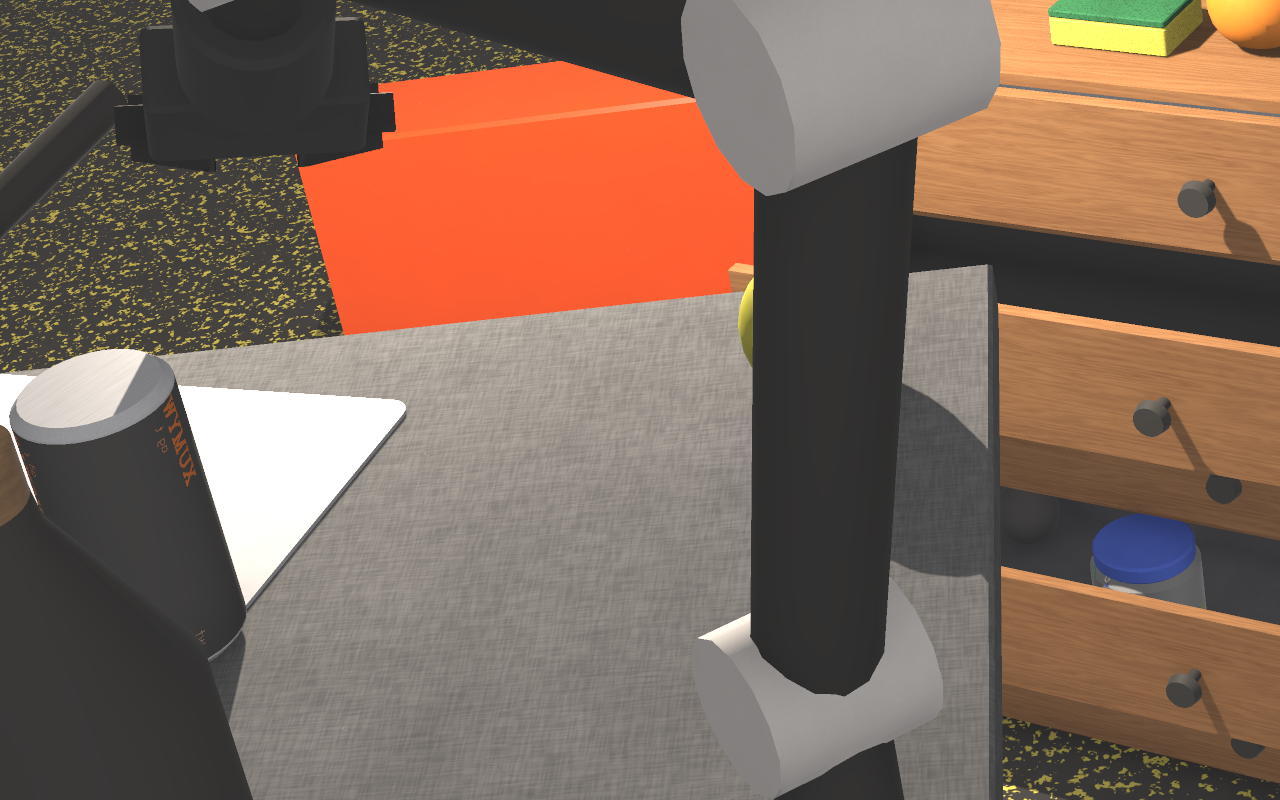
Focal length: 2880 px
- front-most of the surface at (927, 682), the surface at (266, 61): the surface at (927, 682)
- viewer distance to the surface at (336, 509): 125.1 centimetres
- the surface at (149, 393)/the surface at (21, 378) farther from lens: the surface at (21, 378)
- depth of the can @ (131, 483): 111.1 centimetres
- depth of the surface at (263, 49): 105.5 centimetres
